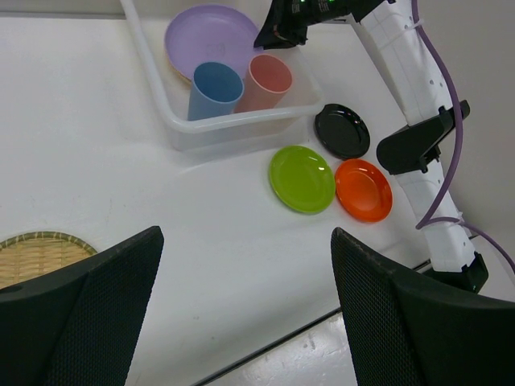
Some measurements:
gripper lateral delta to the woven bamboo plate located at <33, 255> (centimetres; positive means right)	-30
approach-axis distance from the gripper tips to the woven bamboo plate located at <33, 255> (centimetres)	12
